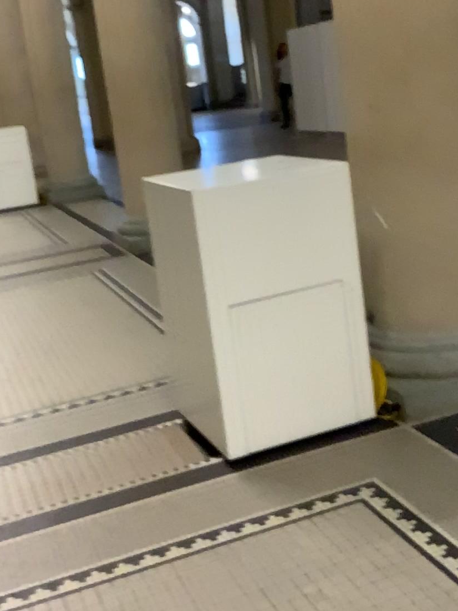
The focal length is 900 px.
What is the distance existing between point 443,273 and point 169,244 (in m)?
1.07

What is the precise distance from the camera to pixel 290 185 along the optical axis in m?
3.11

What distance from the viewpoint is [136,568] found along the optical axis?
2627 mm

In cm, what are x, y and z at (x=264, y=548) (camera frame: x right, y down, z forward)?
(10, 70, 264)

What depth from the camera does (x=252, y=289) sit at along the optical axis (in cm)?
313

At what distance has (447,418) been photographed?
3.37 metres

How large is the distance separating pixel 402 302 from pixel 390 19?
1078mm

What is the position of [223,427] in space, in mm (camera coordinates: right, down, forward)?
(-19, 430, 3227)

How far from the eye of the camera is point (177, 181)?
3.09 m

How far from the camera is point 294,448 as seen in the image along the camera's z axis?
10.8 feet

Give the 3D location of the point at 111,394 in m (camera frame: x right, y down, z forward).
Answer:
(-0.53, 0.40, 4.09)

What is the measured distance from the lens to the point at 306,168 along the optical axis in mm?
3159

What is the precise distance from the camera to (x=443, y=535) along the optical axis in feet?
8.44

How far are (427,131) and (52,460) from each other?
1.87 metres

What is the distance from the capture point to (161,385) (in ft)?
13.4
